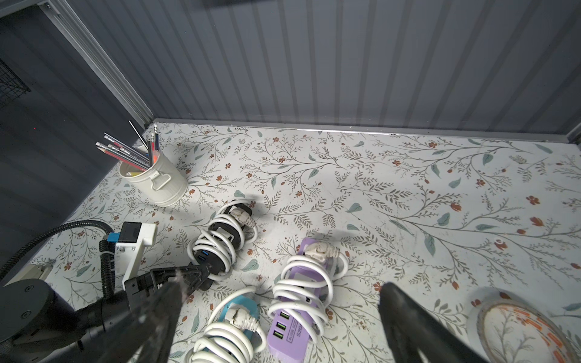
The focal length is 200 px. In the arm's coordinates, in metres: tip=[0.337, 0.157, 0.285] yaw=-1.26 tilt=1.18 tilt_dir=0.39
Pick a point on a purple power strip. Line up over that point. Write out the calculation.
Purple power strip: pixel (287, 338)
Going straight down, the gripper lands at: (313, 337)
Offset right in the image ≈ -0.033 m
Offset up in the image ≈ 0.000 m
Image right, in the arm's axes = (cos(yaw), sin(yaw)) = (cos(-1.26), sin(-1.26)) = (0.306, -0.952)
Image up, in the arm's axes = (-sin(yaw), cos(yaw)) = (0.952, 0.306)
Move = offset right · image right + offset up · image up = -0.033 · (0.306, -0.952) + 0.000 · (0.952, 0.306) = (-0.010, 0.031) m
New position = tip + move = (0.337, 0.157) + (-0.010, 0.031) = (0.327, 0.188) m
Length of the move = √((-0.010)² + 0.031²) = 0.033 m
Lined up to begin with (within 0.02 m)? 0.033 ≥ 0.02, so no
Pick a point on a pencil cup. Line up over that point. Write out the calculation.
Pencil cup: pixel (160, 182)
Going straight down, the gripper lands at: (313, 337)
Offset right in the image ≈ -0.310 m
Offset up in the image ≈ 0.260 m
Image right, in the arm's axes = (cos(yaw), sin(yaw)) = (cos(-1.26), sin(-1.26)) = (0.306, -0.952)
Image up, in the arm's axes = (-sin(yaw), cos(yaw)) = (0.952, 0.306)
Move = offset right · image right + offset up · image up = -0.310 · (0.306, -0.952) + 0.260 · (0.952, 0.306) = (0.153, 0.375) m
New position = tip + move = (0.337, 0.157) + (0.153, 0.375) = (0.490, 0.532) m
Length of the move = √(0.153² + 0.375²) = 0.405 m
Lined up to begin with (within 0.02 m)? 0.405 ≥ 0.02, so no
